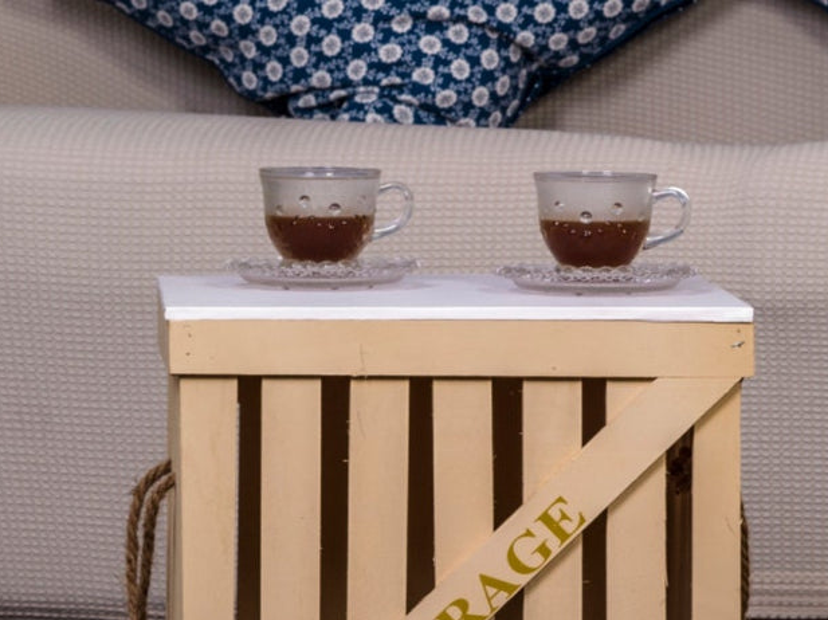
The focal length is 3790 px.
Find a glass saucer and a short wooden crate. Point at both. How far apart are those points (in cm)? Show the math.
Glass saucer: pixel (596, 278), depth ≈ 256.3 cm
Short wooden crate: pixel (456, 479), depth ≈ 250.8 cm
Difference in the image plane ≈ 16.5 cm
Depth difference = 256.3 - 250.8 = 5.5 cm
Straight-line distance = sqrt(difference in the image plane^2 + depth difference^2) = sqrt(16.5^2 + 5.5^2) = 17.4 cm
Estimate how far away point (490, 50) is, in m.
3.535
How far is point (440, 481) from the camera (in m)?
2.506
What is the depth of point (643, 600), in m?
2.538
